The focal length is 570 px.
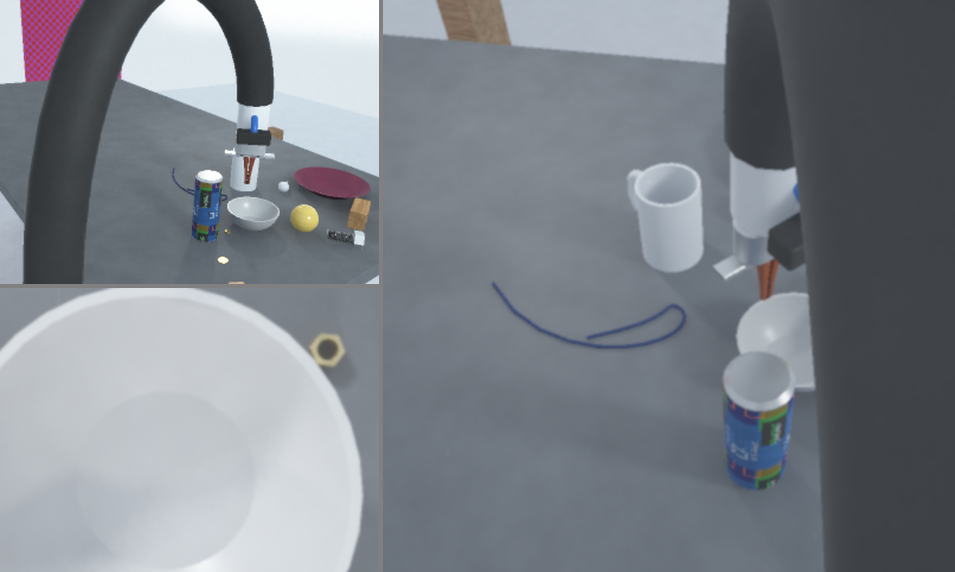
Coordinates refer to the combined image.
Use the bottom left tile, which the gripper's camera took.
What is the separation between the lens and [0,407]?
0.163 meters

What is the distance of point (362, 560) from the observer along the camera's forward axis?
18.7 cm

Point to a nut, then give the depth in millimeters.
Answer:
(334, 343), 183 millimeters

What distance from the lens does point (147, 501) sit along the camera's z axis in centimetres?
18.7

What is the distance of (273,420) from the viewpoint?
175 millimetres

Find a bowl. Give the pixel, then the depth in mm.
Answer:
(153, 489), 187 mm

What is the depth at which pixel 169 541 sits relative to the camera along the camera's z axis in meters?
0.187
